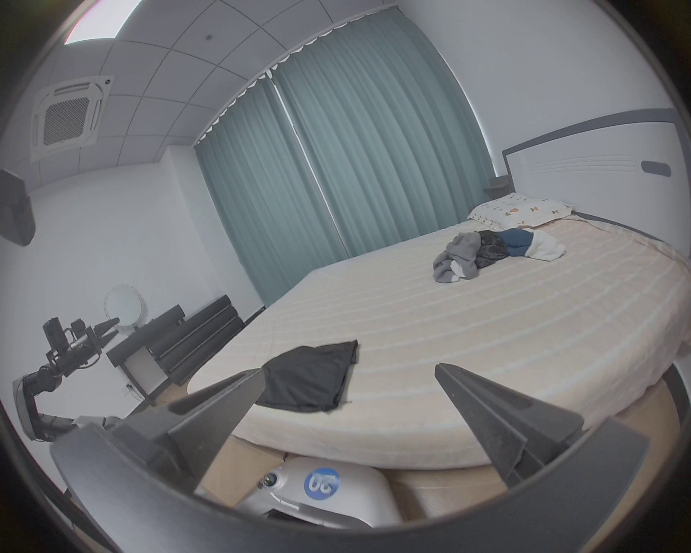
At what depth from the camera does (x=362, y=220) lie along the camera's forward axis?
1.873 meters

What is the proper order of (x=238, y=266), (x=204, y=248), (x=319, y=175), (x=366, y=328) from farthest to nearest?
(x=238, y=266) > (x=204, y=248) > (x=319, y=175) > (x=366, y=328)

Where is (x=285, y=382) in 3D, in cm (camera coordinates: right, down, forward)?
(-16.1, 28.7, 45.8)

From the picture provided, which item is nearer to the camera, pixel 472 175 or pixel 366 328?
pixel 366 328

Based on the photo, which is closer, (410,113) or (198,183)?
(410,113)

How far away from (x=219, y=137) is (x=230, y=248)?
5.347 ft

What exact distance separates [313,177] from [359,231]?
75.9cm

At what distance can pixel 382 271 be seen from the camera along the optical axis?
1.043m

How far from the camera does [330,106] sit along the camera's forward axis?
146.7 centimetres

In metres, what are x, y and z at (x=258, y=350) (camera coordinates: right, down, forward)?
(-0.363, 0.312, 0.718)

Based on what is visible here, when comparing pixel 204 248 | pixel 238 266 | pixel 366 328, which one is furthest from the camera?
pixel 238 266

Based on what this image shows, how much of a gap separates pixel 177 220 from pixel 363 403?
3.195 meters

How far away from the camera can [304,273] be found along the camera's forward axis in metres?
2.351

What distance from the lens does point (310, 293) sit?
4.003ft

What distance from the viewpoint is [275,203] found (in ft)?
6.794

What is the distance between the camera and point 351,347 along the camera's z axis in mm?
507

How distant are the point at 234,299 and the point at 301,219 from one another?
145.5 cm

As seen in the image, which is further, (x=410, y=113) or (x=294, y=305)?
(x=410, y=113)

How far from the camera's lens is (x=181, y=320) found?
1.716m

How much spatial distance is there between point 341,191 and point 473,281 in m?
1.597

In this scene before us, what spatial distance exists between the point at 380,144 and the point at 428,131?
1.522ft

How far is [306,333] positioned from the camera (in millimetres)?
713

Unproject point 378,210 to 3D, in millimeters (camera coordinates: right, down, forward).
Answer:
(331, -655, 1786)
